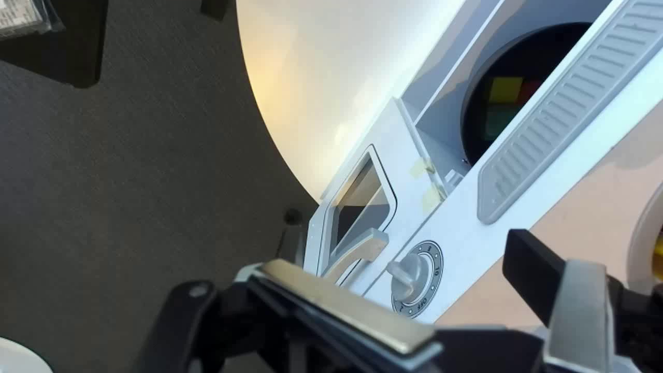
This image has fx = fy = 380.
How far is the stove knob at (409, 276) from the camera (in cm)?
27.9
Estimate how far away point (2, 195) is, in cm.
162.4
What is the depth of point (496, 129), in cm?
40.3
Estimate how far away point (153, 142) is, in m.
1.517
